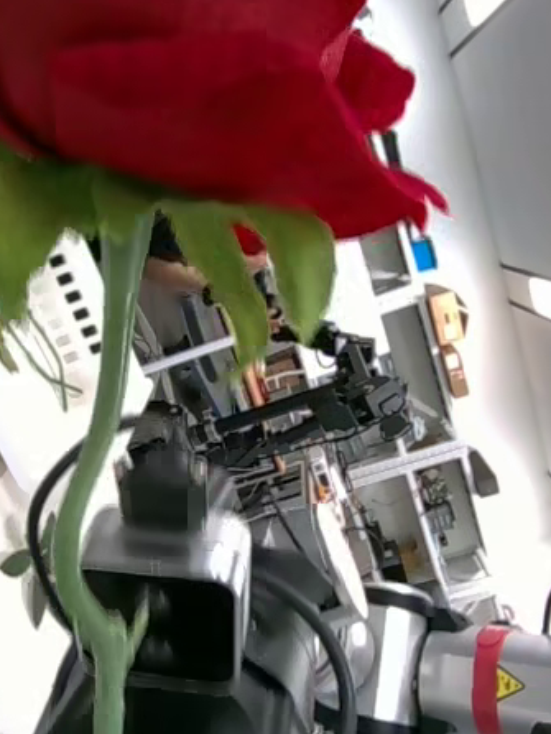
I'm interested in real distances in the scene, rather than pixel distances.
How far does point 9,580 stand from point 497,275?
579.6cm

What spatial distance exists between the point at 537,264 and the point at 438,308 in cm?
82.2

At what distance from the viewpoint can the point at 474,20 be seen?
5.19 m

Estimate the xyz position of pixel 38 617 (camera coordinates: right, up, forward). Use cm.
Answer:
(-24.6, -26.0, 63.4)

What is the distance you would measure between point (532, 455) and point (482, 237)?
2.03 meters

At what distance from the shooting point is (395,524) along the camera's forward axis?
593.1cm

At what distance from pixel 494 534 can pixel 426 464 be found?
1.05 m

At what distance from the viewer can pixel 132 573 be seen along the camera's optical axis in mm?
148

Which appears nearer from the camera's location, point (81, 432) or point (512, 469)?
point (81, 432)

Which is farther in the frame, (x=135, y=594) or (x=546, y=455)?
(x=546, y=455)

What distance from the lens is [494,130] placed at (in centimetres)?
540.4

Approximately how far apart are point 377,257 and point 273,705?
18.750ft

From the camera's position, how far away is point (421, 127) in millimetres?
5666

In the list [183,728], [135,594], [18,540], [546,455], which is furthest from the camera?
[546,455]

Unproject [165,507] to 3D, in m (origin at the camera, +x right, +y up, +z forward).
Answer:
(-0.027, -0.035, 0.157)

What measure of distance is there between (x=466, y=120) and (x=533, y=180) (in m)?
1.00

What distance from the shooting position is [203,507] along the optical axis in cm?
15.9

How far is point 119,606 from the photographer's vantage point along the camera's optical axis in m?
0.15

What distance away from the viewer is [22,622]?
1.979 ft

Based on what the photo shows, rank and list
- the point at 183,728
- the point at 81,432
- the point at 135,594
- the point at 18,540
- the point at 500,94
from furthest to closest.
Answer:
the point at 500,94 > the point at 81,432 > the point at 18,540 > the point at 183,728 > the point at 135,594

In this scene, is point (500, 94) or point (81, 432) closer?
point (81, 432)

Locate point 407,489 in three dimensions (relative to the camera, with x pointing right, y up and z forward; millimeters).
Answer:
(1200, -1130, 5913)

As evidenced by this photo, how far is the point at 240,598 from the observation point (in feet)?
0.50
